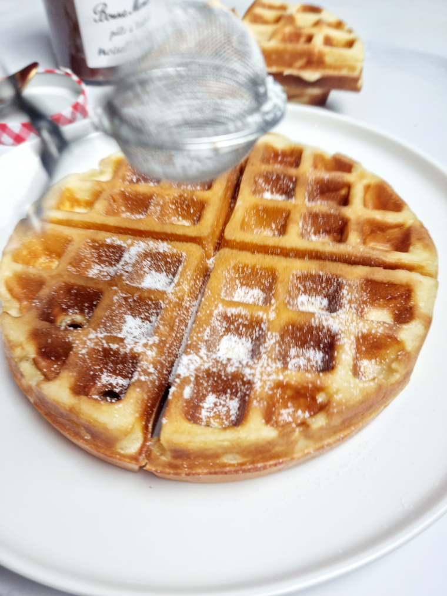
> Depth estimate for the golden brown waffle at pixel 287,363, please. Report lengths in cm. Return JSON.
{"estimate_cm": 29.1}
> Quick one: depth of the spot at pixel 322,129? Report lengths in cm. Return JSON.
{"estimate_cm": 41.4}
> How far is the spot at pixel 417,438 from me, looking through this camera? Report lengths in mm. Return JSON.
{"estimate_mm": 284}
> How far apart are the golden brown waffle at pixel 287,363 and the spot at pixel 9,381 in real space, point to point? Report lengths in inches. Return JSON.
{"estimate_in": 4.2}
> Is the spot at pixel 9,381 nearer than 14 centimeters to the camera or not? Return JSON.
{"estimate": false}
